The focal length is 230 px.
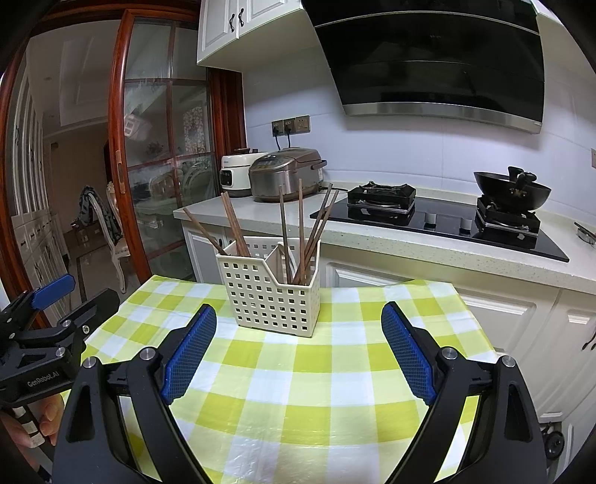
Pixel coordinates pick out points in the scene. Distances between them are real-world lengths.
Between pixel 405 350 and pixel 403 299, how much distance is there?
396 mm

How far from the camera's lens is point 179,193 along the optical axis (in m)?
1.215

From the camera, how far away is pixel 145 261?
1045mm

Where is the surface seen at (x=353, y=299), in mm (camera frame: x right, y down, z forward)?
(110, 110, 454)

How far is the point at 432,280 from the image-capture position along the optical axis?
0.480 m

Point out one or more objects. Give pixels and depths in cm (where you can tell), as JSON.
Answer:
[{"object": "rice cooker", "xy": [285, 173], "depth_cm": 87.8}, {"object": "green-and-white checked tablecloth", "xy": [283, 384], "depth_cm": 28.1}, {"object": "gas hob", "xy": [440, 223], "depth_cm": 54.4}, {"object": "wooden chopsticks", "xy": [301, 238]}, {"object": "black wok", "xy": [512, 192]}, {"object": "cream perforated holder", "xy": [274, 294], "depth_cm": 34.1}]

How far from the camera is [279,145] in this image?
1.257m

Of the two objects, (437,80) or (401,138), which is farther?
(401,138)

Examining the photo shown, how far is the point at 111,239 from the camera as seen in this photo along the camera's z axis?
166.1 cm

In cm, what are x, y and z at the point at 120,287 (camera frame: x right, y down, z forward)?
(-181.5, 41.6, 178.1)

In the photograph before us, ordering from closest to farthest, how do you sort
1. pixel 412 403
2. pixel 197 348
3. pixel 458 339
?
pixel 197 348 < pixel 412 403 < pixel 458 339

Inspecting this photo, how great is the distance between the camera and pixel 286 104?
1.128 metres

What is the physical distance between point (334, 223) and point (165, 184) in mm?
1034

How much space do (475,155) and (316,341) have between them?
0.978 metres

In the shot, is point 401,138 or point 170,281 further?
point 401,138

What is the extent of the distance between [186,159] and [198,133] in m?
0.193

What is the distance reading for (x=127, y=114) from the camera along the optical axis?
791 millimetres

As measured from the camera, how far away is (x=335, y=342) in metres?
0.351
